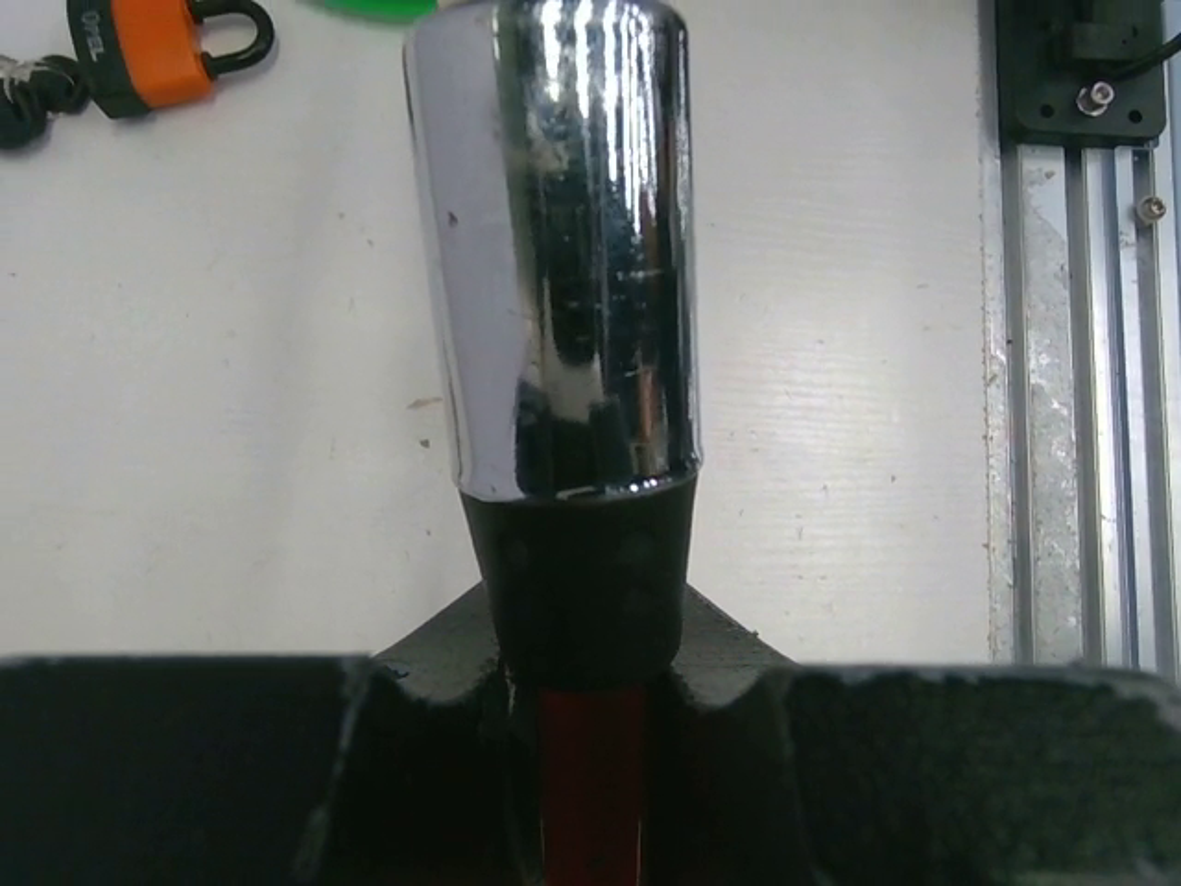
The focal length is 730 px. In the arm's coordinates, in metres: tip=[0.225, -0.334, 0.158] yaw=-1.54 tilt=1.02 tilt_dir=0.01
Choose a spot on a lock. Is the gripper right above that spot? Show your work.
Lock: at (144, 63)
Where the gripper would land: (591, 537)
Error right in the image ≈ -0.173 m
Error up in the image ≈ 0.183 m
Image right, in the arm's axes = (cos(yaw), sin(yaw)) = (cos(-1.54), sin(-1.54)) = (0.031, -1.000)
Image up, in the arm's axes = (-sin(yaw), cos(yaw)) = (1.000, 0.031)
Move = error right · image right + error up · image up = -0.173 · (0.031, -1.000) + 0.183 · (1.000, 0.031) = (0.178, 0.179) m
New position = tip + move = (0.225, -0.334) + (0.178, 0.179) = (0.403, -0.155) m
Distance to move = √(0.178² + 0.179²) = 0.252 m
Lined up (within 0.02 m)? 0.252 ≥ 0.02, so no
